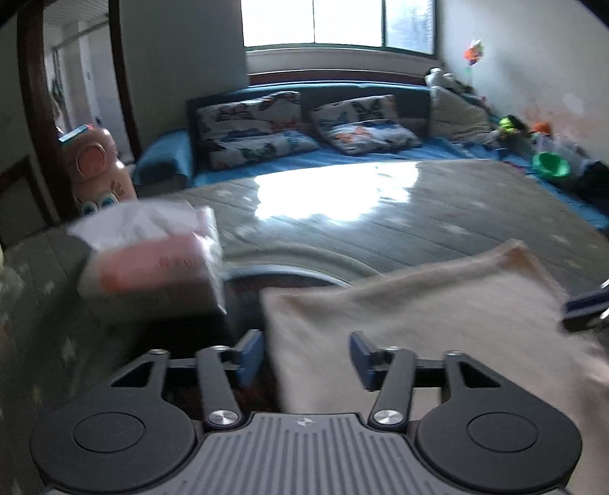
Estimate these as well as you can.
From where the picture was taken, point (309, 391) is about 0.163 m away.
Straight-line distance, point (133, 137) to point (413, 273): 1.887 m.
Measured in 3D, the distance from point (497, 305) to point (309, 391) is 0.174 m.
From the viewpoint of this photo, point (314, 410) is 0.152 m away.
Checking point (414, 305) against point (133, 137), the one with less depth is point (414, 305).
Of point (381, 334) and point (413, 273), the one in front from the camera's view is point (381, 334).
The depth of point (497, 305) is 0.203 m.
